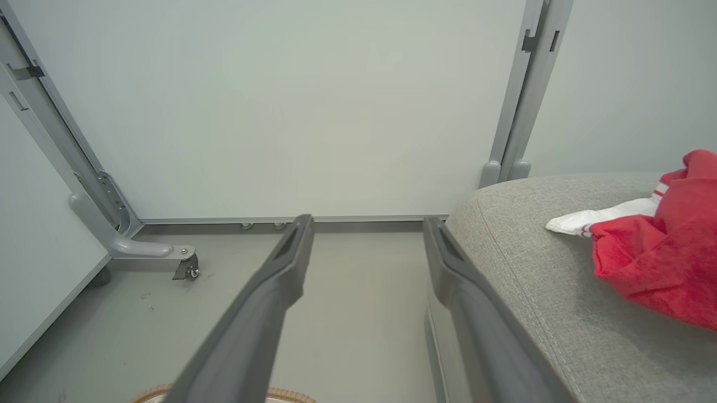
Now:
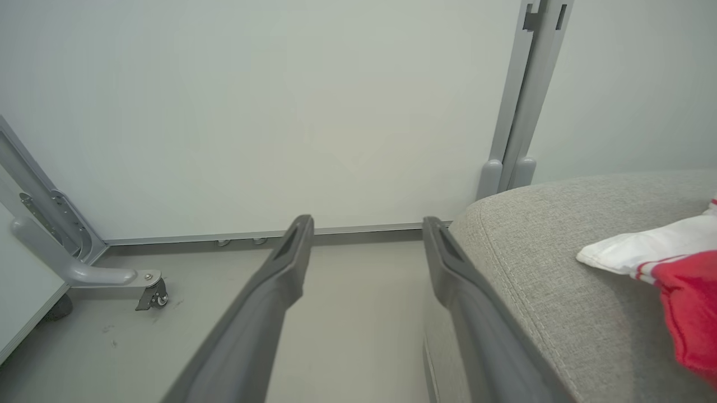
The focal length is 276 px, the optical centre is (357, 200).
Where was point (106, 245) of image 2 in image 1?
[142, 223]
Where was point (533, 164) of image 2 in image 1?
[528, 166]
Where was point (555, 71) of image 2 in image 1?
[548, 86]
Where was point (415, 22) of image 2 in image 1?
[431, 41]
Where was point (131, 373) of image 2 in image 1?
[168, 333]
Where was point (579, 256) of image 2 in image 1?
[547, 225]
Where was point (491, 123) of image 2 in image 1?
[492, 128]
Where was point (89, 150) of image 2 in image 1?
[139, 137]
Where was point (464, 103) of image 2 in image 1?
[469, 111]
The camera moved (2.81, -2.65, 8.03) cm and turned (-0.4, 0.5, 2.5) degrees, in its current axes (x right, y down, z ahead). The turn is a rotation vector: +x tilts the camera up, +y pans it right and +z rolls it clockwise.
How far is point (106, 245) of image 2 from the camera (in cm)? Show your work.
In image 1: (142, 223)
Lens distortion: too large to triangulate
Depth ~ 69.9 cm
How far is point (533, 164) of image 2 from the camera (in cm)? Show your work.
In image 1: (528, 166)
Lens distortion: small
With the camera's turn undone = (528, 166) rotated by (0.4, -0.5, -2.5) degrees = (523, 157)
Shift in x = 523 - 533 = -10 px
Pixels from centre = 523 - 357 = 166 px
Depth = (focal length * move right - pixels from centre * move ahead) / shift = (276 * 2.81 - 166 * 8.03) / (-10) = (775.56 - 1332.98) / (-10) = -557.42 / (-10) = 55.7 cm
